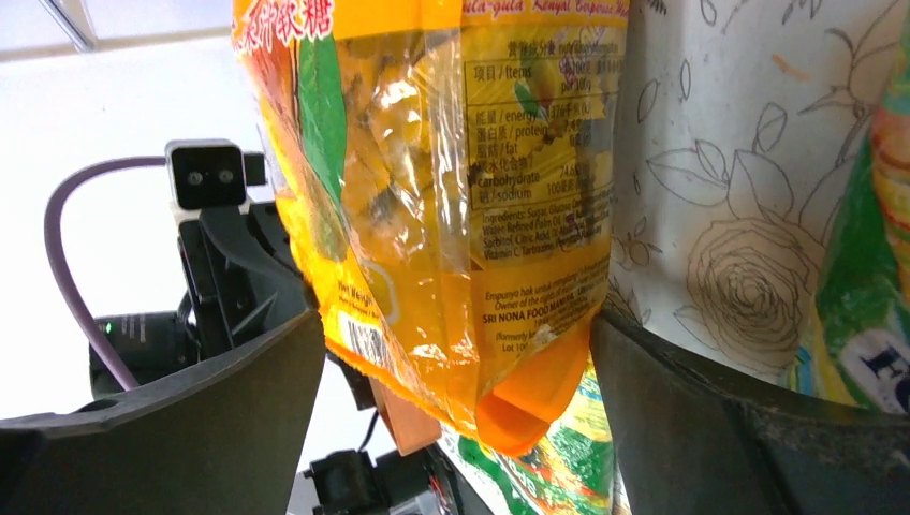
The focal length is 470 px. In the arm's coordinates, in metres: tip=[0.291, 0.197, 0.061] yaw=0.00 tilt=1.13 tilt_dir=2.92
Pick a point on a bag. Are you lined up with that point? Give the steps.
Bag: pixel (437, 102)
Spot straight below the gripper: (456, 319)
Gap right in the picture: about 0.006 m (as if seen from straight overhead; perspective puts the point's pixel left of the landing spot)
Gap up in the picture: about 0.073 m
Picture right, in the arm's axes = (cos(yaw), sin(yaw)) = (cos(0.00), sin(0.00)) = (1.000, 0.000)
Picture up, in the arm's axes = (-sin(yaw), cos(yaw)) = (0.000, 1.000)
Move = gap right * picture right + gap up * picture up = 0.006 * (1.000, 0.000) + 0.073 * (0.000, 1.000) = (0.006, 0.073) m
New position = tip + move = (0.291, 0.197) + (0.006, 0.073) = (0.297, 0.270) m
Length of the move = sqrt(0.006^2 + 0.073^2) = 0.073 m
Lined up (within 0.02 m)? 0.073 >= 0.02, so no
